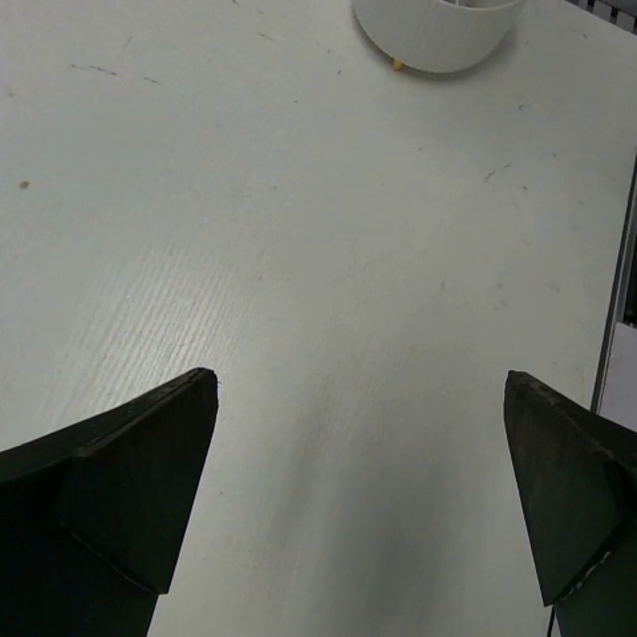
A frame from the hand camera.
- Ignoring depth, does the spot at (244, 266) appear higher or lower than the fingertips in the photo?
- The spot at (244, 266) is higher in the photo.
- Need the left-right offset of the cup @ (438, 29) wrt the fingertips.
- That's 5.2 cm to the right.
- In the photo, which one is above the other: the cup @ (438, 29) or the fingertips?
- In the photo, the cup @ (438, 29) is above the fingertips.
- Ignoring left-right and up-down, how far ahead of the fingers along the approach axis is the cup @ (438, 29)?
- Around 35.5 cm forward.
